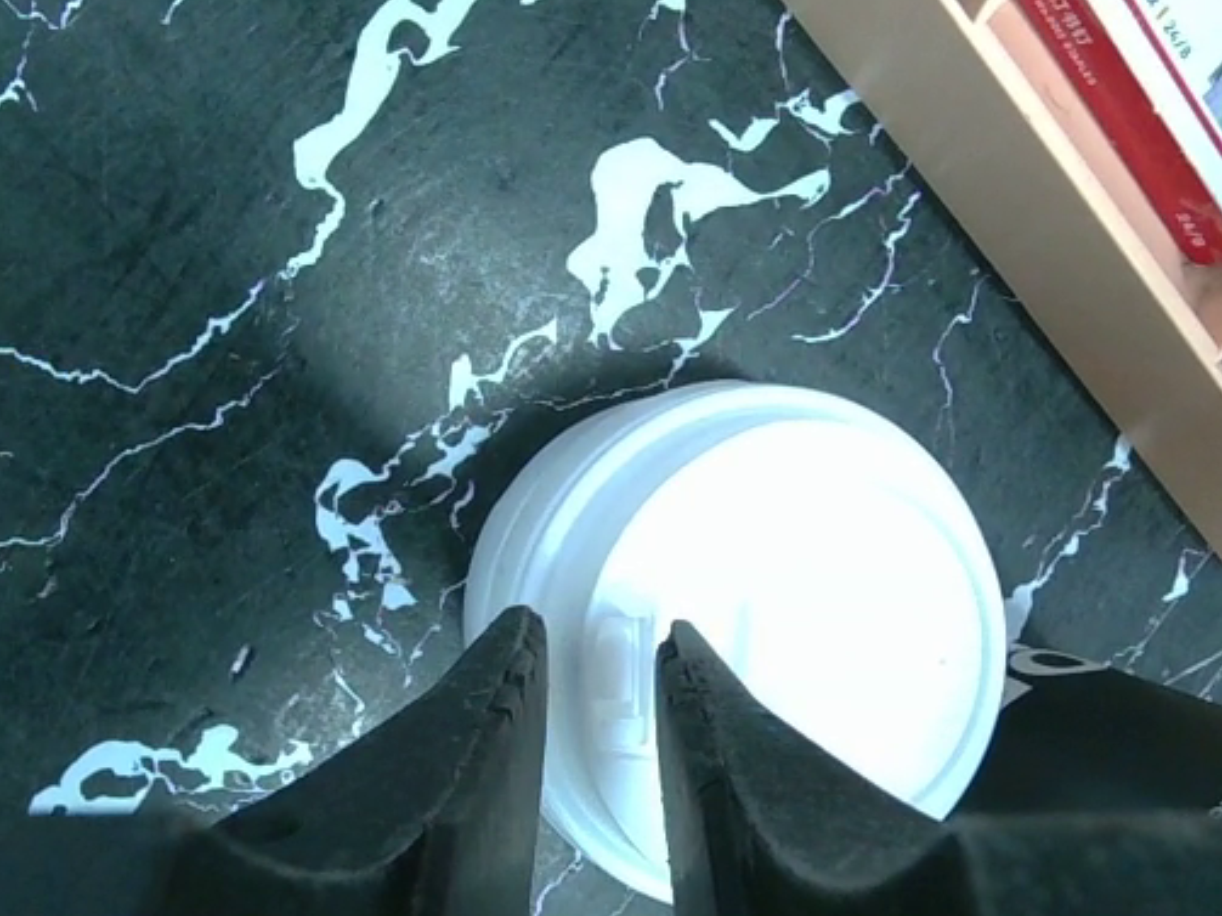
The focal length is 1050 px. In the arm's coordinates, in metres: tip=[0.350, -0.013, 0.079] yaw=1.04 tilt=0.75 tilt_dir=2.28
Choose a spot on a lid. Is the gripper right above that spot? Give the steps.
Lid: pixel (800, 543)
Going straight down, the gripper lands at: (589, 633)
Gap right in the picture ~ 0.035 m
Gap up in the picture ~ 0.011 m
Picture right, in the arm's axes = (cos(yaw), sin(yaw)) = (cos(1.04), sin(1.04)) = (0.506, 0.862)
Picture up, in the arm's axes = (-sin(yaw), cos(yaw)) = (-0.862, 0.506)
Move = gap right * picture right + gap up * picture up = 0.035 * (0.506, 0.862) + 0.011 * (-0.862, 0.506) = (0.008, 0.036) m
Target = tip + move = (0.350, -0.013) + (0.008, 0.036) = (0.358, 0.023) m
Length of the move = sqrt(0.008**2 + 0.036**2) = 0.037 m
Lined up (within 0.02 m)? 0.037 >= 0.02, so no
